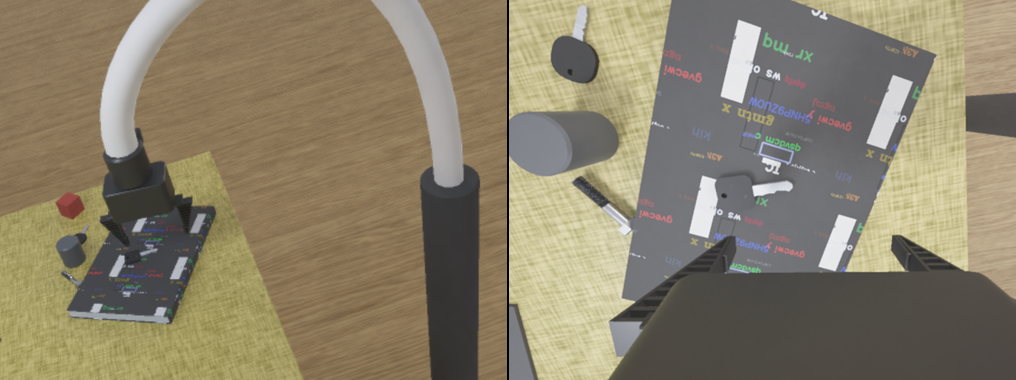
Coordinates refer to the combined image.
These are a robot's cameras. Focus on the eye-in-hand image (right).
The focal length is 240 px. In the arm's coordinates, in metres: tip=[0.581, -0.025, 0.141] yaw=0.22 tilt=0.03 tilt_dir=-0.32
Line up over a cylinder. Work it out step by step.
Cylinder: at (560, 140)
Going straight down, the gripper lands at: (807, 211)
Error right in the picture ≈ -0.140 m
Error up in the picture ≈ 0.056 m
Picture right, in the arm's axes = (cos(yaw), sin(yaw)) = (cos(0.22), sin(0.22)) = (0.976, 0.218)
Picture up, in the arm's axes = (-sin(yaw), cos(yaw)) = (-0.218, 0.976)
Move = error right × picture right + error up × picture up = -0.140 × (0.976, 0.218) + 0.056 × (-0.218, 0.976) = (-0.149, 0.024) m
Target = tip + move = (0.581, -0.025) + (-0.149, 0.024) = (0.432, -0.001) m
Length of the move = √((-0.149)² + 0.024²) = 0.151 m
Already lined up (within 0.02 m)? 0.151 ≥ 0.02, so no
